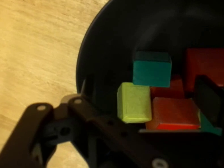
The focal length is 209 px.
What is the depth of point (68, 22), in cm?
21.9
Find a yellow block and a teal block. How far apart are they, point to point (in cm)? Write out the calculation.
Yellow block: at (136, 102), depth ≈ 19.0 cm
Teal block: at (152, 74), depth ≈ 18.9 cm
Difference in the image plane ≈ 2.9 cm
Depth difference = 19.0 - 18.9 = 0.1 cm
Total distance = √(difference in the image plane² + depth difference²) = √(2.9² + 0.1²) = 2.9 cm
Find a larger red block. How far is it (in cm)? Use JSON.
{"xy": [215, 67], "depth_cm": 17.8}
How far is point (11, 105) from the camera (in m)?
0.268
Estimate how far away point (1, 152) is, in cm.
8.1
